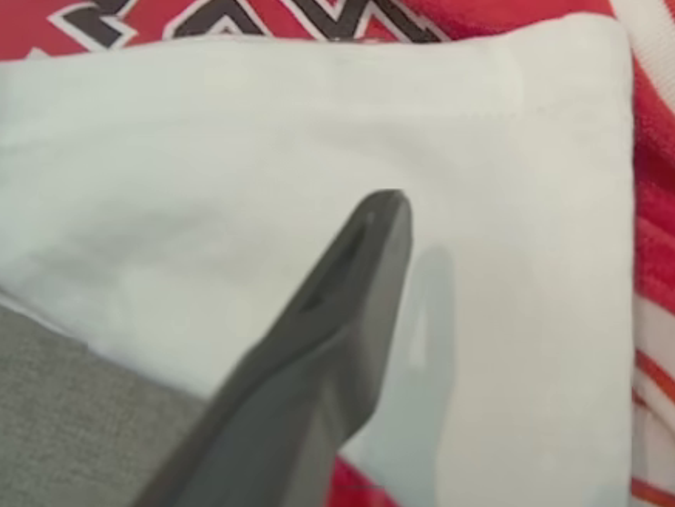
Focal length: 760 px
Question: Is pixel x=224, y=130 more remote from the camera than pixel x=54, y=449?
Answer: No.

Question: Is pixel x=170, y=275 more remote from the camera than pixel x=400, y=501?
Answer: Yes.

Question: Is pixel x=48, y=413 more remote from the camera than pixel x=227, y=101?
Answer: Yes.

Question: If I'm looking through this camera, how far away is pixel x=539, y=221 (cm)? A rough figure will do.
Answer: 12 centimetres.

